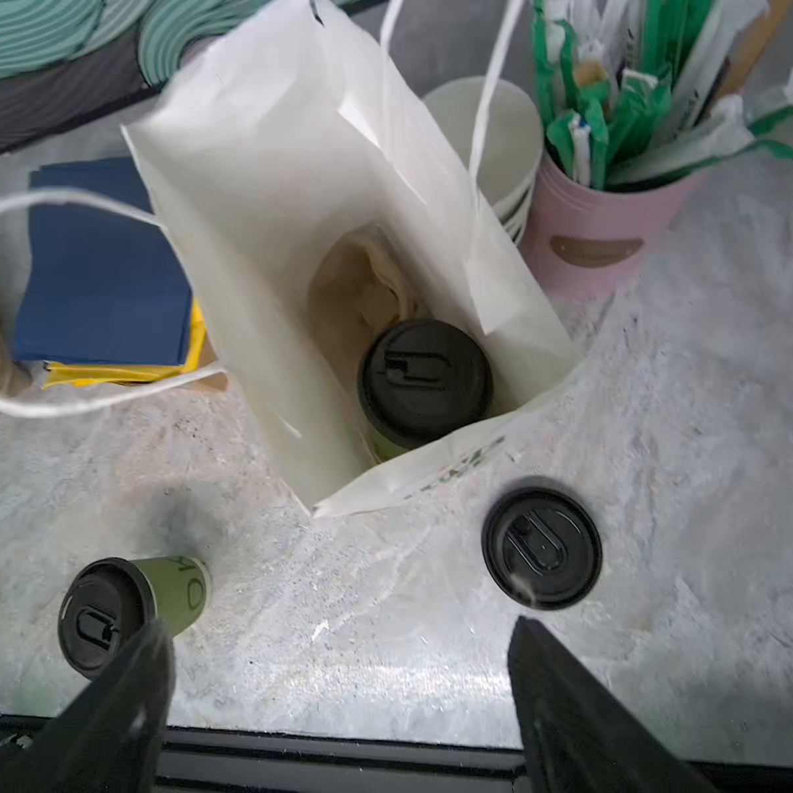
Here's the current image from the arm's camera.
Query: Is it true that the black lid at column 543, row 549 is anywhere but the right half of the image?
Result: no
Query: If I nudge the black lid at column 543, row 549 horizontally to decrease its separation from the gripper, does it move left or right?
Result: left
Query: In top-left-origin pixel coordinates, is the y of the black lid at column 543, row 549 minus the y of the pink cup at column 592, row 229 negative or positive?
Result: positive
